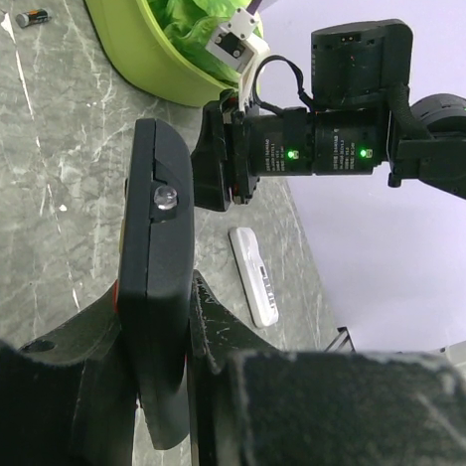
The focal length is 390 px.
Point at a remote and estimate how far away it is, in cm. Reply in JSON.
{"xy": [253, 272], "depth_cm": 49.8}
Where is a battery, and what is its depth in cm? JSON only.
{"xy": [39, 16], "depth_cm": 34.4}
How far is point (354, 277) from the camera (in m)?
0.768
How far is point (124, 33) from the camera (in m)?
0.385
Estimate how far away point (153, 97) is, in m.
0.474
